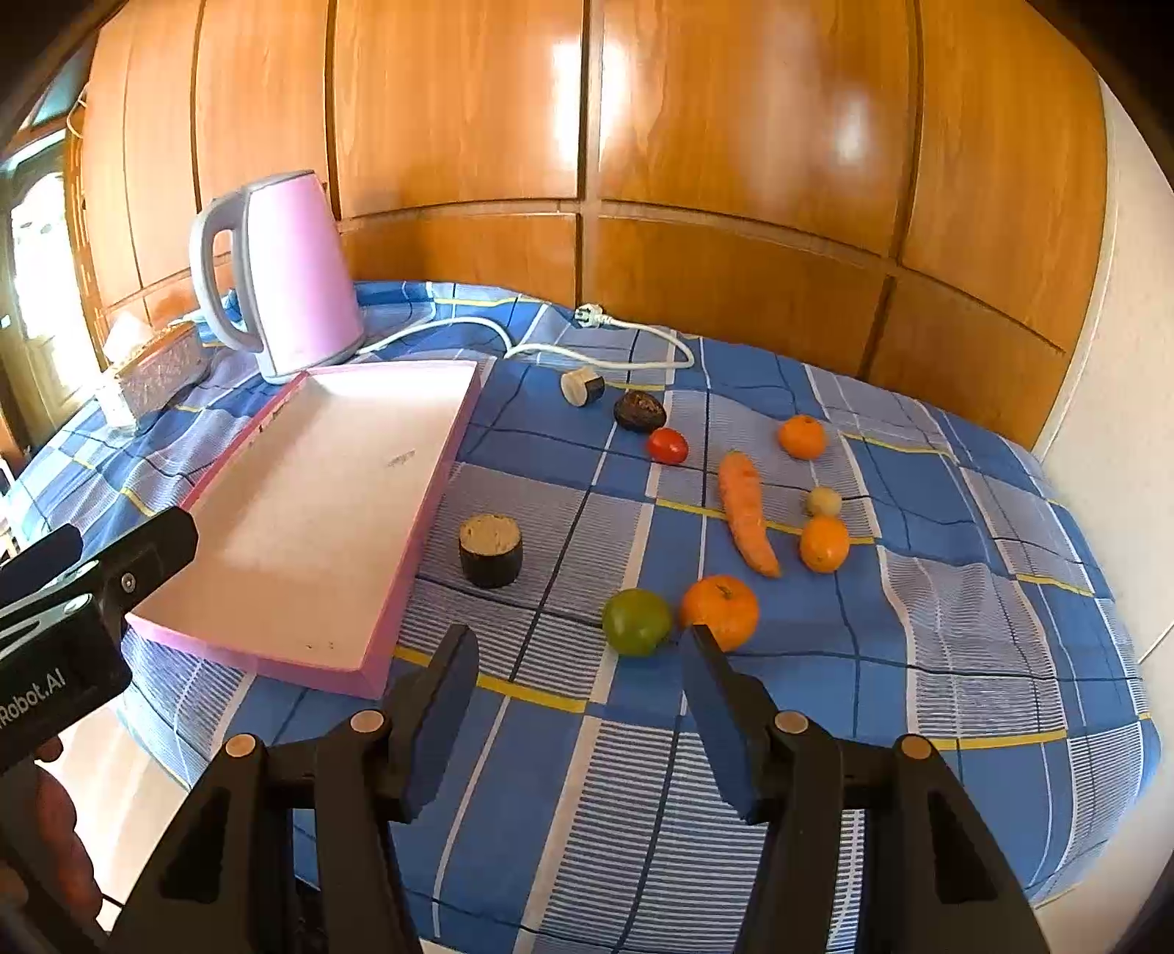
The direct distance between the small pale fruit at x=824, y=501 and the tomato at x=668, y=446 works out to 12.1 centimeters.
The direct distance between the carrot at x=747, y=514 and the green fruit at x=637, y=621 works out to 11.5 centimeters.
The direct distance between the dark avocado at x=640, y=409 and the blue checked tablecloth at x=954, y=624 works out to 29.0 centimeters.
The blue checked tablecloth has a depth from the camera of 21.4 centimeters.
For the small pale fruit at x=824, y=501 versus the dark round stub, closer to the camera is the dark round stub.
